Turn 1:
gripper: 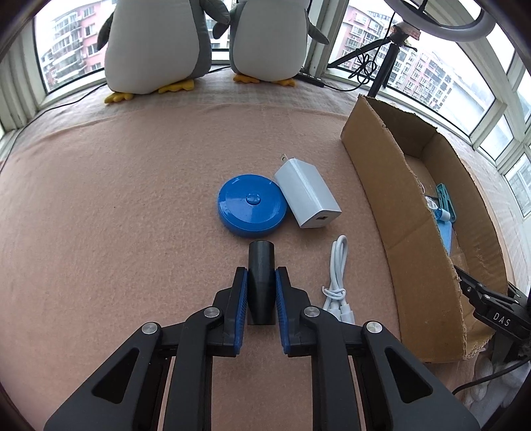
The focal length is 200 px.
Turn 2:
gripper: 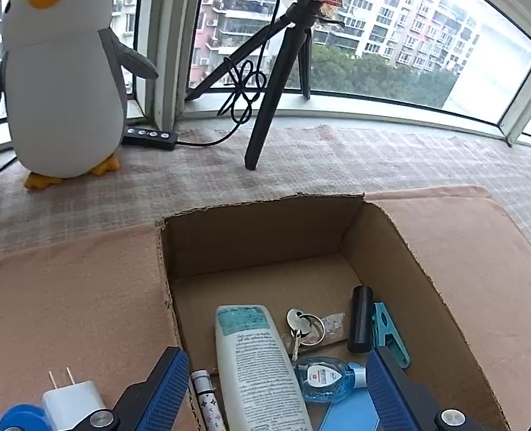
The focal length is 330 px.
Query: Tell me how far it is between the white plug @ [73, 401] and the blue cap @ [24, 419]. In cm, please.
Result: 4.2
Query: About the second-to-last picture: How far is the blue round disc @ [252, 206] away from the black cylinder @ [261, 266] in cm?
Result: 4.1
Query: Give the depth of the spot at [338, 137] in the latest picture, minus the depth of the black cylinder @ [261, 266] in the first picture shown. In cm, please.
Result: 33.9
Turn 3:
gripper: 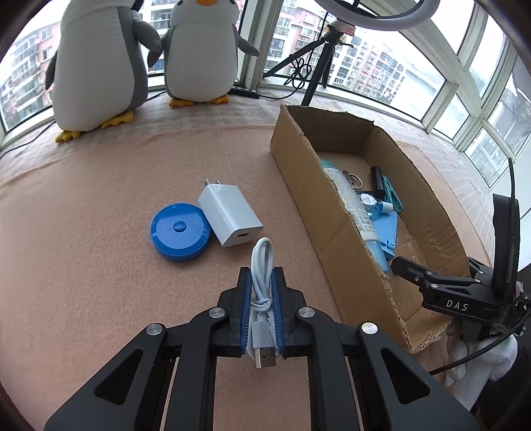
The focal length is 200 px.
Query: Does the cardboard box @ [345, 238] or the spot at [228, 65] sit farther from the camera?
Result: spot at [228, 65]
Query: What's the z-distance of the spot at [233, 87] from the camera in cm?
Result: 32.8
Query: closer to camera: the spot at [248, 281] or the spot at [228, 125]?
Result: spot at [248, 281]
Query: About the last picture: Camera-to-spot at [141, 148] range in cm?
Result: 20.4
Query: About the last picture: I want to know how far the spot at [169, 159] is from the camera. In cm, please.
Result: 20.3
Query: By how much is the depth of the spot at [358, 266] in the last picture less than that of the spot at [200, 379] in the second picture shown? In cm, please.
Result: 4.5
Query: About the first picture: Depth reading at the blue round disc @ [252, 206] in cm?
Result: 13.7
